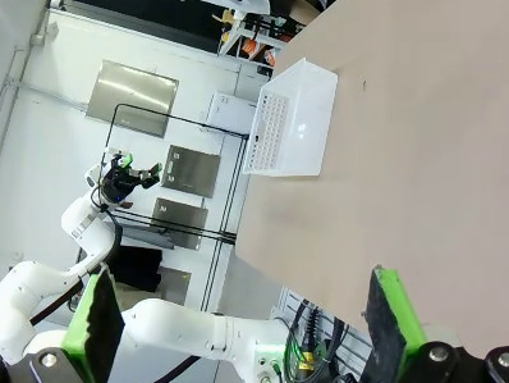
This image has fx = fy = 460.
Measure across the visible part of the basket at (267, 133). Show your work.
Actual size ~ 21.9 cm
Opposite edges: (280, 176), (304, 59)
Size in pixels = sqrt((304 - 280)**2 + (176 - 59)**2) = 119 px
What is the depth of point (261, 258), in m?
0.994
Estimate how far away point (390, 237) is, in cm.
54.3
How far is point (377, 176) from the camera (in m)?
0.615
